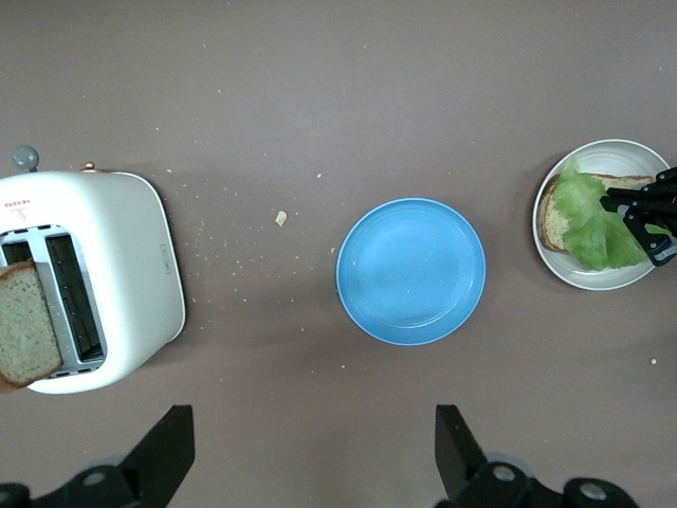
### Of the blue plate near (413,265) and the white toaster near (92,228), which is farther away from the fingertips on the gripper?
blue plate

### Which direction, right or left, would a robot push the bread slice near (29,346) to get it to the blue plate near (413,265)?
right

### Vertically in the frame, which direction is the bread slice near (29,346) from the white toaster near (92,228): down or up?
down

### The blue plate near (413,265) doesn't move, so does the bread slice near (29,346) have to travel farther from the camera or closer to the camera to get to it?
farther

